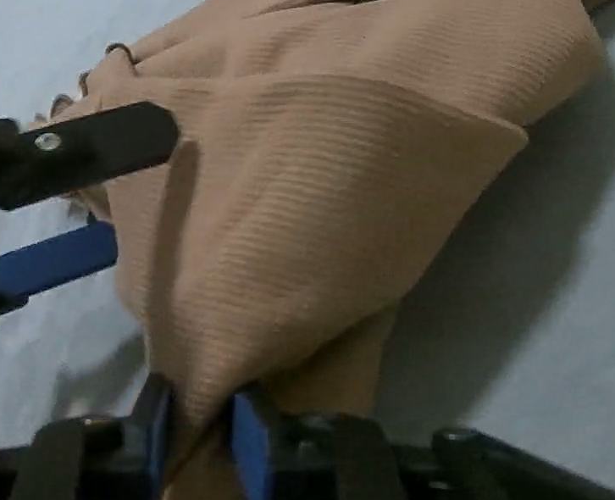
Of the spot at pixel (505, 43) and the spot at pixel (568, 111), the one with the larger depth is the spot at pixel (568, 111).
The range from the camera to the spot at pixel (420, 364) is 19 cm.
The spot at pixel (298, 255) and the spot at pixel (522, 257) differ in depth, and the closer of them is the spot at pixel (298, 255).
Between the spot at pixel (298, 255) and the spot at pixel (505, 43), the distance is 8 cm.
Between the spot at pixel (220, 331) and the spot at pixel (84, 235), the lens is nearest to the spot at pixel (220, 331).
